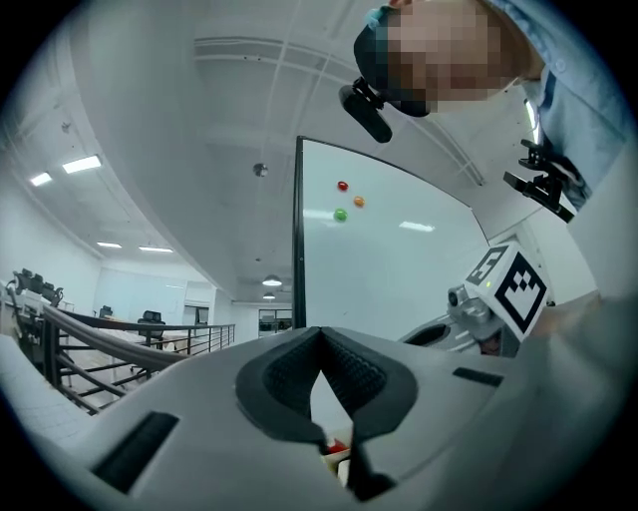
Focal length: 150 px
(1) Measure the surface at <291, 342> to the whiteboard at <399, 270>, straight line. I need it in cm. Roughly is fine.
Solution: 30 cm.
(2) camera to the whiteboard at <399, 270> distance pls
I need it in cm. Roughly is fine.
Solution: 31 cm.
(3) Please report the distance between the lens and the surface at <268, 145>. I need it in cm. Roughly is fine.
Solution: 184 cm.
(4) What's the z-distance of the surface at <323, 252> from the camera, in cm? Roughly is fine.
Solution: 27 cm.
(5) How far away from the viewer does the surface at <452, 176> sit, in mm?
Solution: 2378 mm.
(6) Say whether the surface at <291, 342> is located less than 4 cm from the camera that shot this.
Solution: No.
